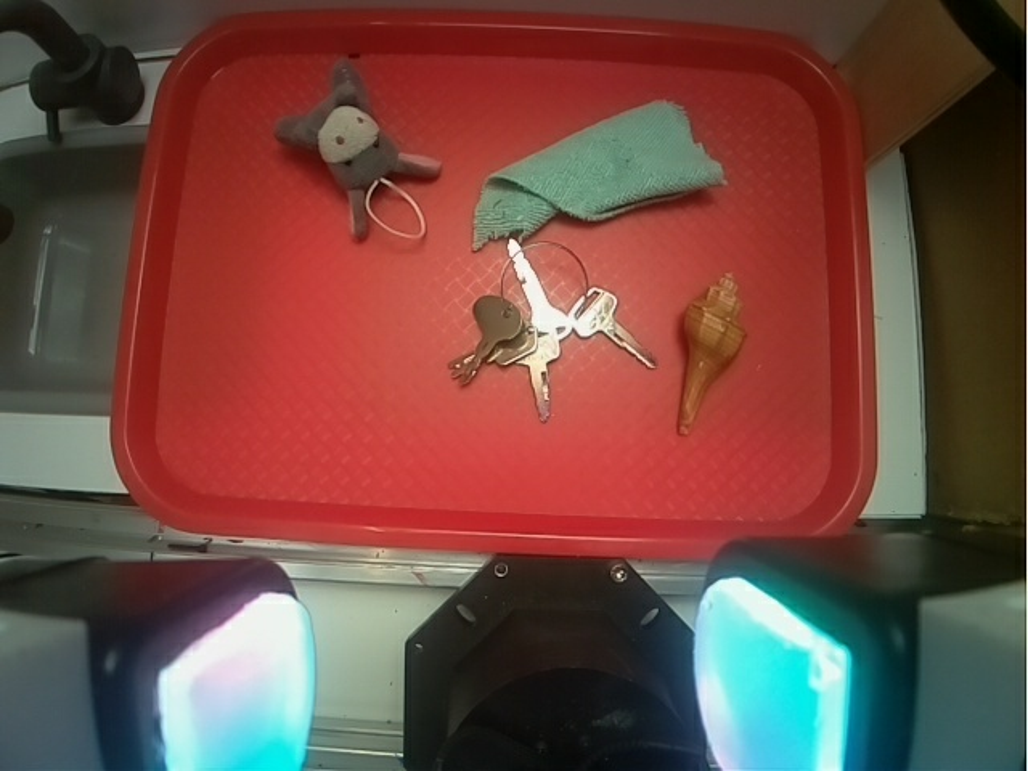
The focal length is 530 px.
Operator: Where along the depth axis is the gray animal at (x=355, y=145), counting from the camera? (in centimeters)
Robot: 27 cm
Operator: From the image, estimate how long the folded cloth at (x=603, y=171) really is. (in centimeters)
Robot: 13 cm
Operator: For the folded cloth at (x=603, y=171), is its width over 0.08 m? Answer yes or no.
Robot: no
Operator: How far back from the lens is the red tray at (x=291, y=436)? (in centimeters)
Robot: 30 cm
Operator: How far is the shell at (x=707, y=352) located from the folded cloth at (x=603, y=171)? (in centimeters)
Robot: 12 cm
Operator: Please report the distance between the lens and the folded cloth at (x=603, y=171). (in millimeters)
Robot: 301 mm
